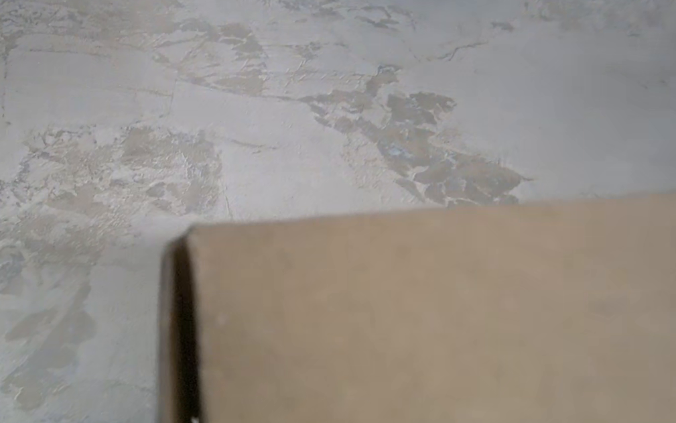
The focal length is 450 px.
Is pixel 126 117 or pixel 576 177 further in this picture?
pixel 576 177

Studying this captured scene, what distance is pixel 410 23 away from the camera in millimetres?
518

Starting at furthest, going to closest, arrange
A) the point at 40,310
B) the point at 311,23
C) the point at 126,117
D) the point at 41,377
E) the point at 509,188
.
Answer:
the point at 311,23 > the point at 509,188 > the point at 126,117 > the point at 40,310 > the point at 41,377

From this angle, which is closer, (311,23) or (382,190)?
(382,190)

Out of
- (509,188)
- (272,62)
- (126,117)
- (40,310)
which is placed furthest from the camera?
(272,62)

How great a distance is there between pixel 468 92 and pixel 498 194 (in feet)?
0.382

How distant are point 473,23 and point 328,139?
0.829 feet

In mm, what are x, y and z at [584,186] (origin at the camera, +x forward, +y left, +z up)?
(418, -173, 13)

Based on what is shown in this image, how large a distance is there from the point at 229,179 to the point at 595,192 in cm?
27.5

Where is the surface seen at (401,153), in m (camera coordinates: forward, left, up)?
(0.386, -0.042, 0.040)

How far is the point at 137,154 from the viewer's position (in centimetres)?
30.7

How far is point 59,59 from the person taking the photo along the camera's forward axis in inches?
13.74

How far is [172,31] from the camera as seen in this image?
41.2cm

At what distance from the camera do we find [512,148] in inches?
16.76

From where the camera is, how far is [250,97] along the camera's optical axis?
0.382 meters

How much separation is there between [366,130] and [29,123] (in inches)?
10.30

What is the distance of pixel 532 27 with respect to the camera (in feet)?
1.860

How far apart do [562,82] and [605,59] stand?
7.6cm

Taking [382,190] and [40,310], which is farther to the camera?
[382,190]

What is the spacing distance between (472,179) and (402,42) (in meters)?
0.170

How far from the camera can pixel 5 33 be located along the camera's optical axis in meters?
0.350

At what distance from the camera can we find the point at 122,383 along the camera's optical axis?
0.206 m

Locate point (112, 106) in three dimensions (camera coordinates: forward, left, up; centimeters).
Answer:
(33.1, 17.5, 8.0)
